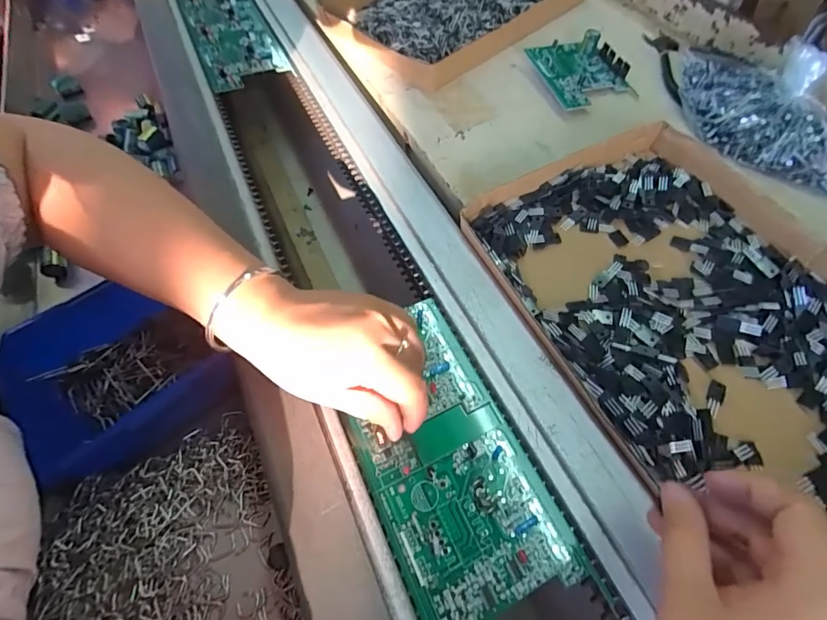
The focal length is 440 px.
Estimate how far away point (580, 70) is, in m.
0.480
